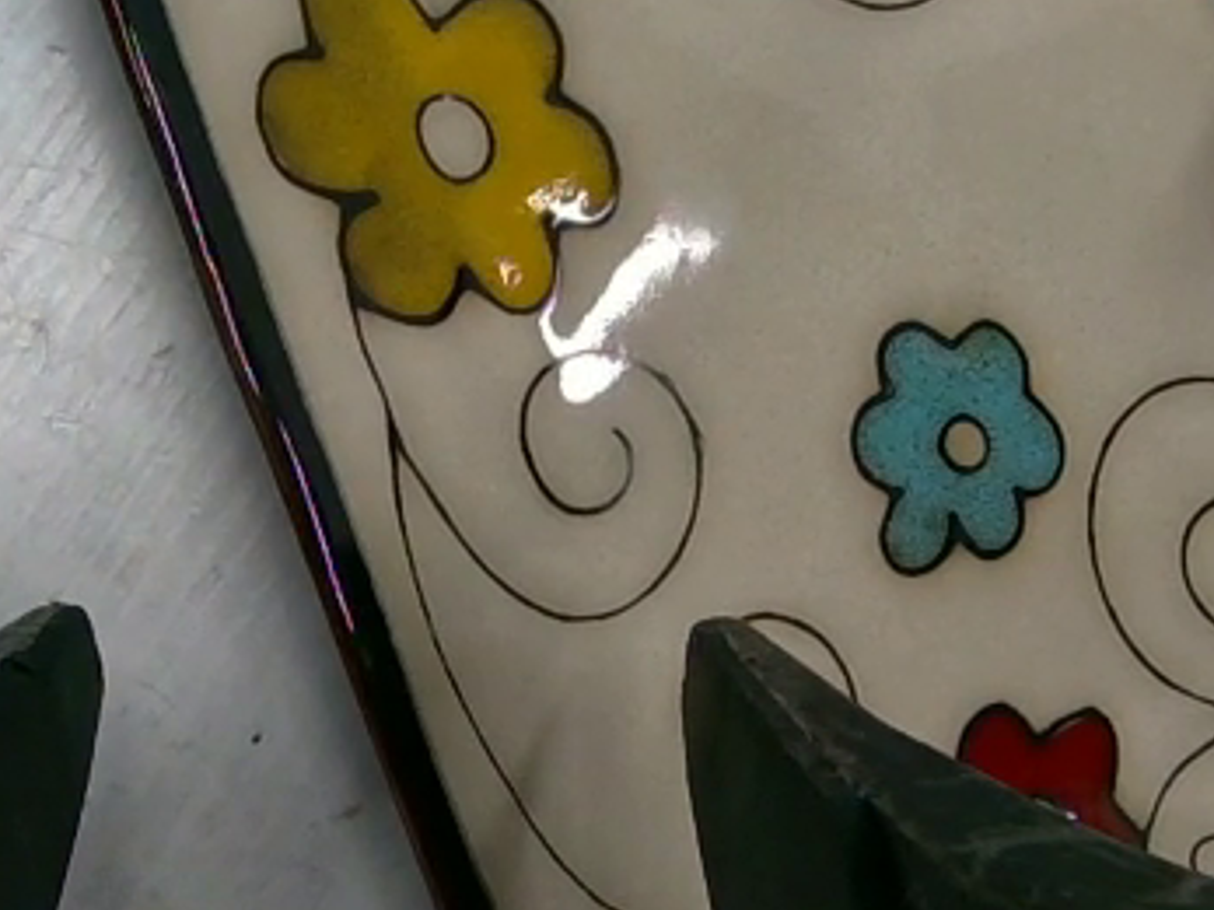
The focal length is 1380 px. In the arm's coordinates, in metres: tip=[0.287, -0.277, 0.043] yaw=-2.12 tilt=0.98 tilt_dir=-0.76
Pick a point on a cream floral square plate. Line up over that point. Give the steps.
Cream floral square plate: at (858, 145)
Where the gripper would land: (354, 641)
Error right in the picture ≈ 0.075 m
Error up in the picture ≈ 0.068 m
Picture right, in the arm's axes = (cos(yaw), sin(yaw)) = (cos(-2.12), sin(-2.12)) = (-0.522, -0.853)
Picture up, in the arm's axes = (-sin(yaw), cos(yaw)) = (0.853, -0.522)
Move = error right × picture right + error up × picture up = 0.075 × (-0.522, -0.853) + 0.068 × (0.853, -0.522) = (0.019, -0.099) m
Goal = tip + move = (0.287, -0.277) + (0.019, -0.099) = (0.306, -0.376) m
Length of the move = √(0.019² + (-0.099)²) = 0.101 m
Lined up to begin with (within 0.02 m)? 0.101 ≥ 0.02, so no
